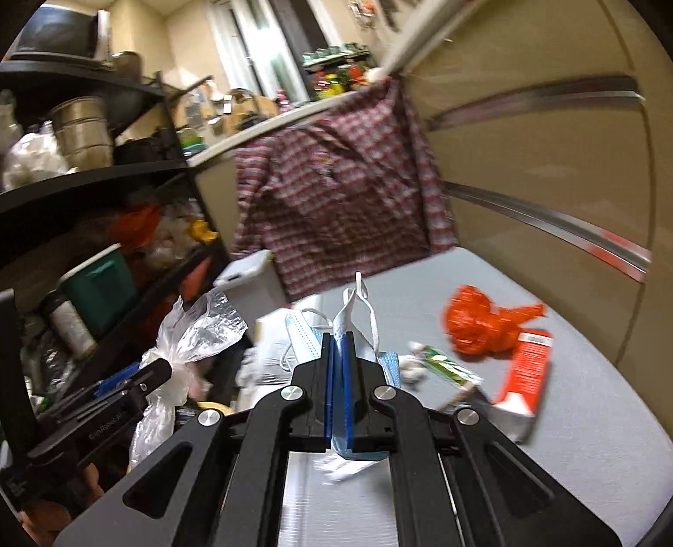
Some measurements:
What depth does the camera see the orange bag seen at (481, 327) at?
289 millimeters
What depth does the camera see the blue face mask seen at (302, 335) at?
156 millimeters
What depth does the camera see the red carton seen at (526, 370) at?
200 millimeters
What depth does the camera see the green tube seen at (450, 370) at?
298 millimeters
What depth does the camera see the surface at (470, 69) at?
306 millimeters
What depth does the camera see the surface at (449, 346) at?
339 millimeters
